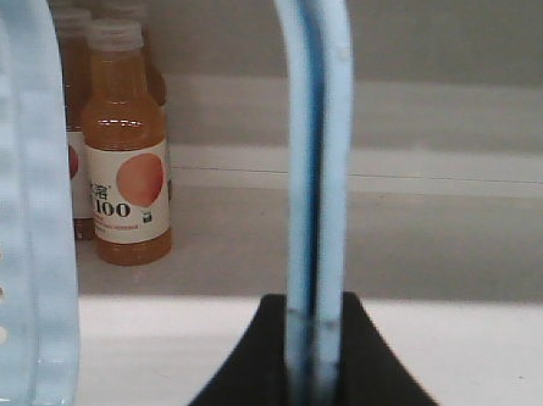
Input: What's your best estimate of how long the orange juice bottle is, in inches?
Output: 8.1 in
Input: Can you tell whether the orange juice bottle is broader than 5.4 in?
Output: No
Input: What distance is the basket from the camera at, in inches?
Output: 9.8 in
